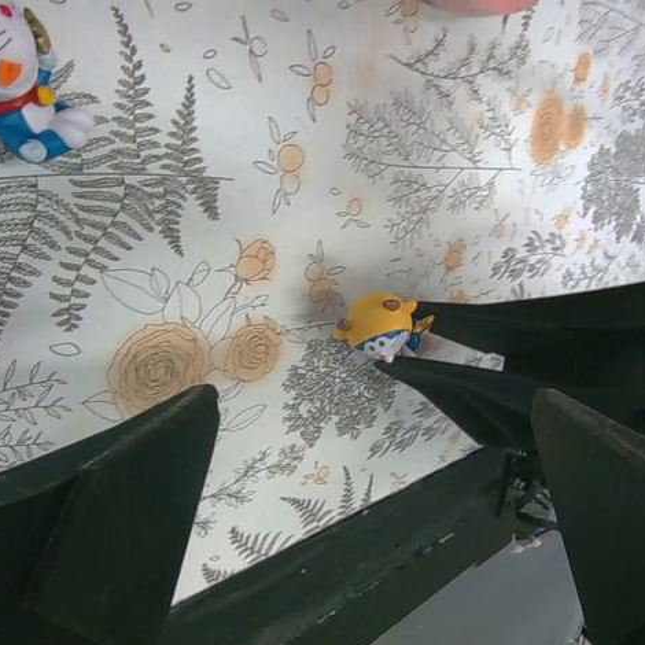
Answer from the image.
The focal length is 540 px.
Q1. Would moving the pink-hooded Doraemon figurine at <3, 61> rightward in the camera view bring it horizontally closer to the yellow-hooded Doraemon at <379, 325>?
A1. yes

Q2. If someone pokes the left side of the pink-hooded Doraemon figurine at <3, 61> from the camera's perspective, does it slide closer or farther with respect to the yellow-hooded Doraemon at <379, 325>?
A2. closer

